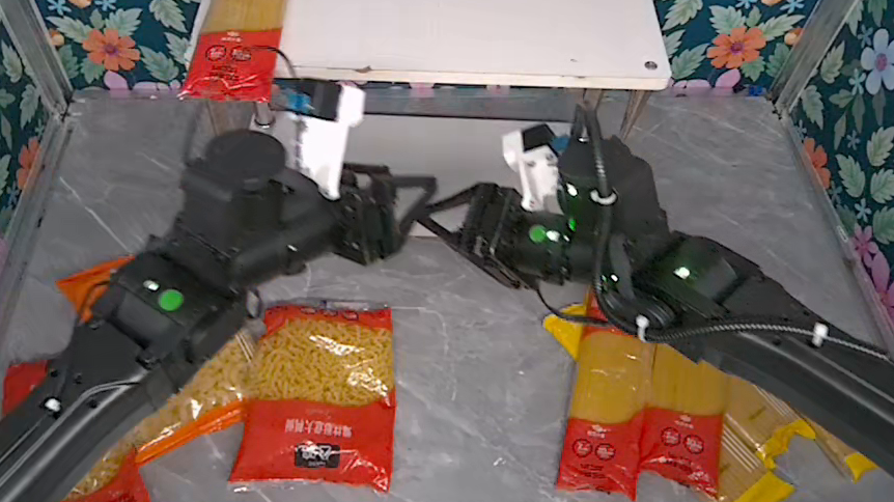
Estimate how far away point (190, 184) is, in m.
0.50
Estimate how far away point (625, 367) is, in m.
0.89
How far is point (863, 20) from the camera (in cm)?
108.0
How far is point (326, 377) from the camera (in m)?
0.89
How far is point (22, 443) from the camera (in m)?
0.44
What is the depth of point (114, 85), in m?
1.26
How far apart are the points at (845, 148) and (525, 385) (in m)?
0.62
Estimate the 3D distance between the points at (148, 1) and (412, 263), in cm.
55.3
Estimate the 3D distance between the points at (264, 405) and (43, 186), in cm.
53.5
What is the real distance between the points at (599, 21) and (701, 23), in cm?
43.0
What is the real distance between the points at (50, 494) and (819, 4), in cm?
116.2
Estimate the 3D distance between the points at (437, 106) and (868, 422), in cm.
82.4
